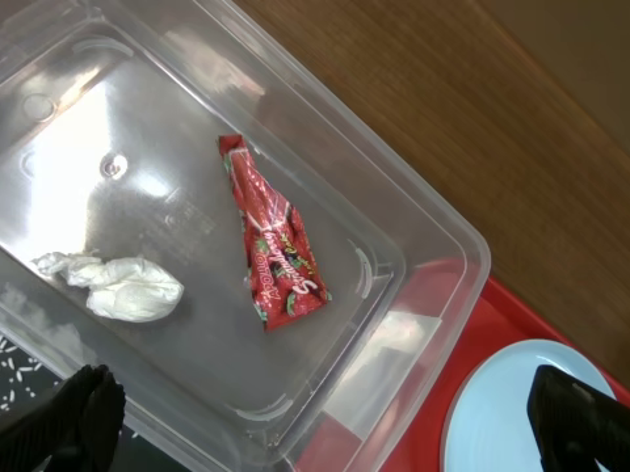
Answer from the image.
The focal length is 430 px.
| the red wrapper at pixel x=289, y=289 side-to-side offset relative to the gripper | Left 0.026 m |
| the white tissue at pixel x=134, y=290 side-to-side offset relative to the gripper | Left 0.111 m |
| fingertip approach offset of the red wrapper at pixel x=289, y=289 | 0.180 m |
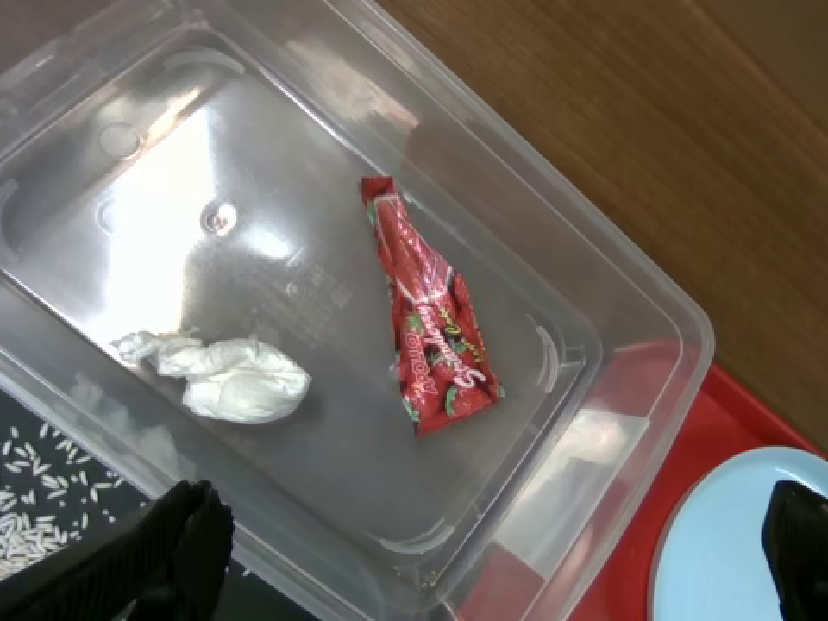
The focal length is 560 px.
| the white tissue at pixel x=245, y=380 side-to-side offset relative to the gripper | Left 0.111 m |
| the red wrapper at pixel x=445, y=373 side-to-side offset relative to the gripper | Left 0.028 m |
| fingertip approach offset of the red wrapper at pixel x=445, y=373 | 0.181 m |
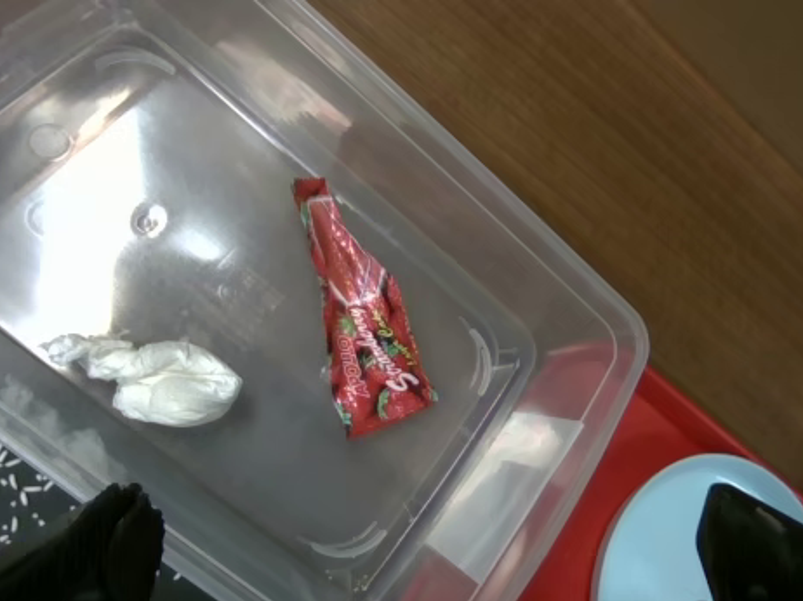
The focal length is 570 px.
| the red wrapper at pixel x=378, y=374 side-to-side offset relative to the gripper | Left 0.028 m |
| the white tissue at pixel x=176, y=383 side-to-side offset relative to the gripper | Left 0.111 m |
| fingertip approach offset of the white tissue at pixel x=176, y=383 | 0.137 m |
